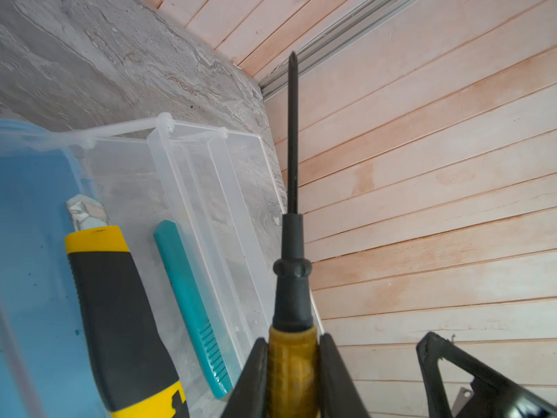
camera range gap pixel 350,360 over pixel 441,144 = 4.1in.
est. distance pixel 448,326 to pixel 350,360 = 9.3in.
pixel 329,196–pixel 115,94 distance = 17.3in.
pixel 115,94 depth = 11.1in.
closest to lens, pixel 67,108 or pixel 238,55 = Pixel 67,108.
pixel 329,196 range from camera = 22.7in.
